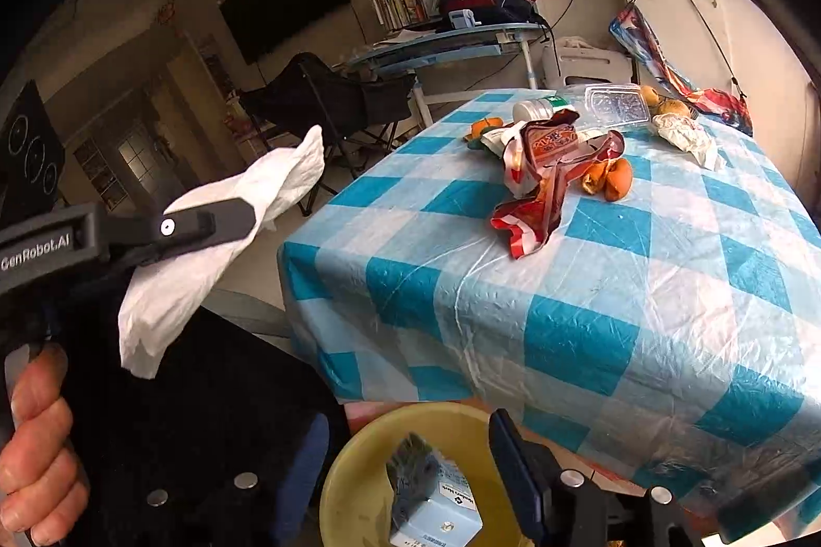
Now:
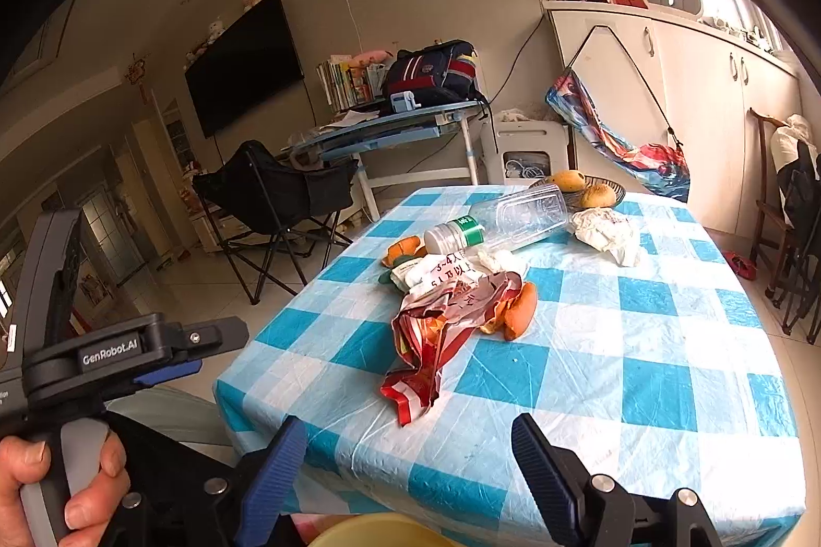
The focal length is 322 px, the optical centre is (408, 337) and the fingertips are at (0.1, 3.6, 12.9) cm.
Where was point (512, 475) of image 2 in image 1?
[642, 312]
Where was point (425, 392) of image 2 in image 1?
[540, 227]
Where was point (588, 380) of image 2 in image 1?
[692, 245]
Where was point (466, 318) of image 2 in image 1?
[577, 162]
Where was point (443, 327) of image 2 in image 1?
[556, 164]
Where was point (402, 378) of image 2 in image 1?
[516, 208]
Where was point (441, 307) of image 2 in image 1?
[553, 144]
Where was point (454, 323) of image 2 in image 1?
[566, 164]
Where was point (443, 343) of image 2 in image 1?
[557, 181]
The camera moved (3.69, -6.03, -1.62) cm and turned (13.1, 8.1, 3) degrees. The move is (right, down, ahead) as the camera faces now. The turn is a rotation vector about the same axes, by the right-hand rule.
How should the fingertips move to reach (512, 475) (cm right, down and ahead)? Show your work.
In image 1: (642, 312)
Lens distortion: too large to triangulate
Depth ≈ 15.2 cm
Right of the camera ≈ 5.5 cm
Down from the camera ≈ 7.3 cm
From the fingertips = (right, down, depth) − fingertips = (5.5, 7.3, 15.2) − (0.1, 3.6, 12.9) = (5.4, 3.7, 2.3) cm
Between the fingers? no
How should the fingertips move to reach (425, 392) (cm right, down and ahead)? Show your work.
In image 1: (540, 227)
Lens distortion: too large to triangulate
Depth ≈ 19.4 cm
Right of the camera = (x − centre x) × depth ÷ focal length = (425 − 408) × 19.4 ÷ 322 = 1.0 cm
Down from the camera = (y − centre y) × depth ÷ focal length = (392 − 337) × 19.4 ÷ 322 = 3.3 cm
From the fingertips = (right, down, depth) − fingertips = (1.0, 3.3, 19.4) − (0.1, 3.6, 12.9) = (0.9, -0.3, 6.5) cm
Between the fingers? no
